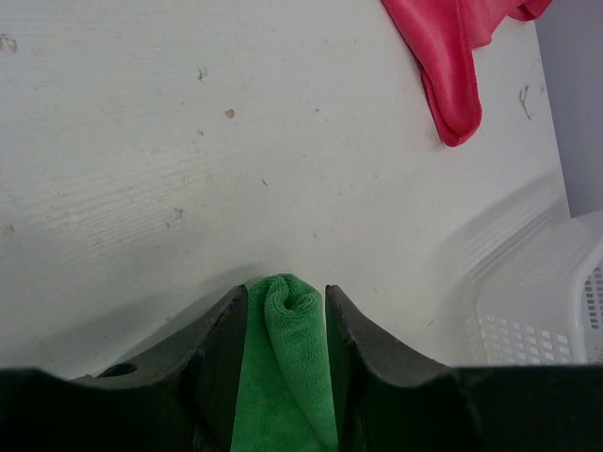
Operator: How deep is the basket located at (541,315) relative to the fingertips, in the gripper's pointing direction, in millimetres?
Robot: About 72 mm.
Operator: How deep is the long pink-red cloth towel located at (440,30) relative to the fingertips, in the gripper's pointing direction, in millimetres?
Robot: About 281 mm.
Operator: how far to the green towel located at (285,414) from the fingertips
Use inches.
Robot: It measures 4.9 in.
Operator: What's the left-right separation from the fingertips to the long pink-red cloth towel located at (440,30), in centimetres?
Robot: About 13.3 cm to the right.
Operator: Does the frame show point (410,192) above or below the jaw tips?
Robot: In the frame, point (410,192) is above the jaw tips.
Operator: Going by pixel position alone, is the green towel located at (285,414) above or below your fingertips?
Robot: In the frame, the green towel located at (285,414) is below the fingertips.
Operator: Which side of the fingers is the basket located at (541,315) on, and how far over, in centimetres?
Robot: Should be 21.2 cm to the right.
